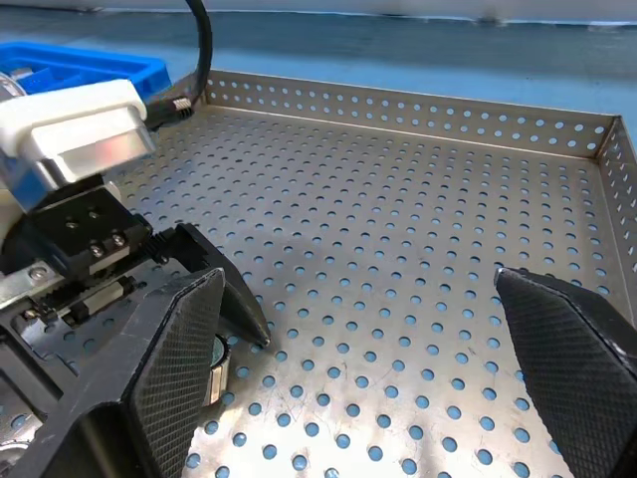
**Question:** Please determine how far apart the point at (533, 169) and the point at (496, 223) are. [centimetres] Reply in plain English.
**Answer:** My estimate is 8.5 centimeters.

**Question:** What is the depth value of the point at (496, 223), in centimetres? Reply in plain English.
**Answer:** Close to 26.8 centimeters.

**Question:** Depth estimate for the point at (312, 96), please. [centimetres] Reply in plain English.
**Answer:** The camera is 38.9 centimeters from the point at (312, 96).

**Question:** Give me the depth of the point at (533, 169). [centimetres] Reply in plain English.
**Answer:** Around 31.5 centimeters.

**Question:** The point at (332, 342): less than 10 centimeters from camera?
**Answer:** No

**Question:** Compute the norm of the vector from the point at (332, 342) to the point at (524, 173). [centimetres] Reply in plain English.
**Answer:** Roughly 21.9 centimeters.

